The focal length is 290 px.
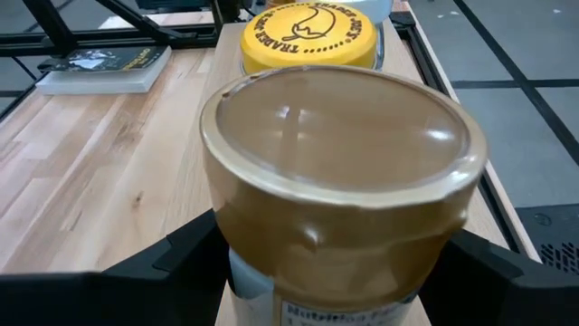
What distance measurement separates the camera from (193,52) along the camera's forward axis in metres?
0.610

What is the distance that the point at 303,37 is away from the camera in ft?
0.313

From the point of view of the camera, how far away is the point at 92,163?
1.392 ft

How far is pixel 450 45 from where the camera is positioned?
198.2 centimetres

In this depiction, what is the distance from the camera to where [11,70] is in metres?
2.163

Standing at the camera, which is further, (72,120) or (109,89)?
(109,89)

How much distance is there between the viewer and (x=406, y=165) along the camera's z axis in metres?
0.064

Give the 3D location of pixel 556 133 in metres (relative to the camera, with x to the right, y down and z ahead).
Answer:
(1.293, -0.161, 1.412)

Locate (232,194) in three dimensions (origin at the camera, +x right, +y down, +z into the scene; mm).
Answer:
(-12, 6, 59)

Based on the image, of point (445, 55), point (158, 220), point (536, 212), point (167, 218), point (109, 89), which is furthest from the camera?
point (445, 55)

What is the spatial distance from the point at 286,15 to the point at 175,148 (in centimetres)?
36.9

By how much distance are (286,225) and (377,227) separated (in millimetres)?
17

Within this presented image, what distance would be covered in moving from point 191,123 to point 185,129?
16mm

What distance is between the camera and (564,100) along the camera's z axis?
61.31 inches

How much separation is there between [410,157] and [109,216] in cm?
39.6

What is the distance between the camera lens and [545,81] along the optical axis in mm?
1675

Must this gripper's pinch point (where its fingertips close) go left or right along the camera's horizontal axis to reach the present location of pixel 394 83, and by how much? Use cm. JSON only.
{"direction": "right", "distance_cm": 2.0}

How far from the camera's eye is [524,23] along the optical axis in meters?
2.116

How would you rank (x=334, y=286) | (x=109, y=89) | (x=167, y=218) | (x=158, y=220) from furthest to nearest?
1. (x=109, y=89)
2. (x=158, y=220)
3. (x=167, y=218)
4. (x=334, y=286)

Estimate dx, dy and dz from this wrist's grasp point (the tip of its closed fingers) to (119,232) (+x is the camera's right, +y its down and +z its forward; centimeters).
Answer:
(-21.5, 6.0, 23.8)

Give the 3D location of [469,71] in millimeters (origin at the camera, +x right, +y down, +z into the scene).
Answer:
(1095, -579, 1779)

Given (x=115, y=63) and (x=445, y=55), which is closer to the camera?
(x=115, y=63)

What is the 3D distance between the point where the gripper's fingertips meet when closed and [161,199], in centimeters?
32.0

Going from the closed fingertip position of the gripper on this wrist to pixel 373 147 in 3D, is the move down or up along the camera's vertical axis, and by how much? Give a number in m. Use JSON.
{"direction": "up", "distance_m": 0.023}

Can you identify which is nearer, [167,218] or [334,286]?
[334,286]

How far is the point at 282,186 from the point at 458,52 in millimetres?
2297

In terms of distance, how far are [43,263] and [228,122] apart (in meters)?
0.389
